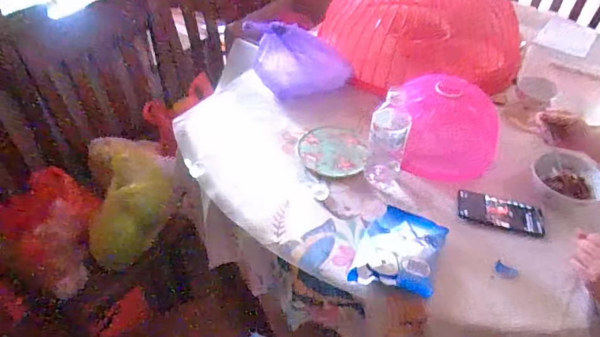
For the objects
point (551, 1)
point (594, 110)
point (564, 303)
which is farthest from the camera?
point (551, 1)

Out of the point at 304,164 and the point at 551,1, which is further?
the point at 551,1

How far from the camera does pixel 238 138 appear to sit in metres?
1.00

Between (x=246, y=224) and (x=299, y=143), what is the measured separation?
0.23m

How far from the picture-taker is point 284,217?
790mm

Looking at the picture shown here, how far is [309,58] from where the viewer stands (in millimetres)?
1023

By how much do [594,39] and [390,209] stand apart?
976 mm

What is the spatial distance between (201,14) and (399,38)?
715 millimetres

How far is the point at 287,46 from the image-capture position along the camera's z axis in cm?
99.5

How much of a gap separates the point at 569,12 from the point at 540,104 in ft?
3.65

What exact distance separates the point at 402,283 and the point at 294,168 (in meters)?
0.34

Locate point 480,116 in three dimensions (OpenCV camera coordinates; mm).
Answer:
(371, -108, 872)

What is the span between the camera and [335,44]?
1121mm

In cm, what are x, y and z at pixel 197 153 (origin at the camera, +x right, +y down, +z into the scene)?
(-23.0, -3.5, 95.3)

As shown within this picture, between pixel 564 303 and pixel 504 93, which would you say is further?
pixel 504 93

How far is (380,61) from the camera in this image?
1052mm

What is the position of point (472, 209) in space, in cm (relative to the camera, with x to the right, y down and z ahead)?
(32.1, 7.7, 79.5)

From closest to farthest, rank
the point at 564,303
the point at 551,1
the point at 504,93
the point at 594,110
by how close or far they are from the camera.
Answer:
the point at 564,303, the point at 594,110, the point at 504,93, the point at 551,1

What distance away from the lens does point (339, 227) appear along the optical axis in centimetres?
77.1

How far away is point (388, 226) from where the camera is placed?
75.4 centimetres

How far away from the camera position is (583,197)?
0.80 metres

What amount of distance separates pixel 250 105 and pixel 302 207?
353 mm

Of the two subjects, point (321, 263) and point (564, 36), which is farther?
point (564, 36)
